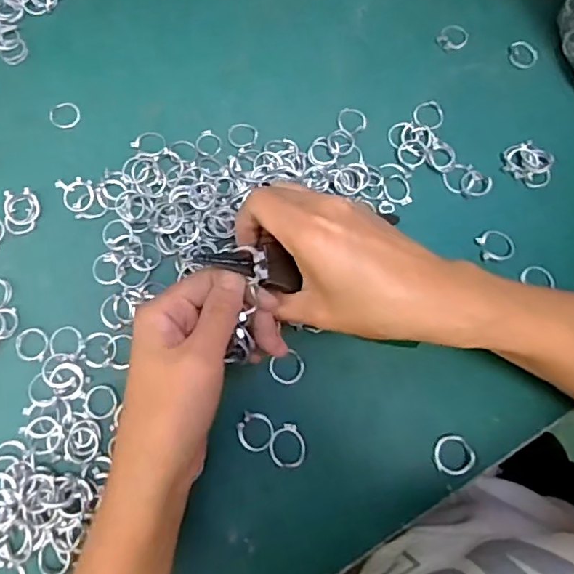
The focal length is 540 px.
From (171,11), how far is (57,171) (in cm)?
15.7

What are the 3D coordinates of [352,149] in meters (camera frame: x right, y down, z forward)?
(0.045, -0.104, 0.388)

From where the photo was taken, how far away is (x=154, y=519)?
25.3cm

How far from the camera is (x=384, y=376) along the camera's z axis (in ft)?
1.22

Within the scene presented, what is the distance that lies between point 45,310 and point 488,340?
0.26 metres

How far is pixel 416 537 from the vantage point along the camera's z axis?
33.5 centimetres

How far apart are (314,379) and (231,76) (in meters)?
0.23

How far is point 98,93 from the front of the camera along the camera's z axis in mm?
372

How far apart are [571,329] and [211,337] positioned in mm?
182

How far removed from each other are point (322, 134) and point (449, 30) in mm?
143

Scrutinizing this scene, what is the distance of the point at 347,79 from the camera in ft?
1.33

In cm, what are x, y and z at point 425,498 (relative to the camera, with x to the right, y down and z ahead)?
(7.9, 12.1, 36.6)

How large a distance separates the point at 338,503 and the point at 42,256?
246mm

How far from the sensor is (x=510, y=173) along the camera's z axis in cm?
40.3

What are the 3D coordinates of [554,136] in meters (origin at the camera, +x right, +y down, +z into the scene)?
(0.192, -0.115, 0.406)

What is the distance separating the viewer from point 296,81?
15.71 inches

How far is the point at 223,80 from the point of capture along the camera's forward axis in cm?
38.6

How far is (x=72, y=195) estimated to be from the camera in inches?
13.98
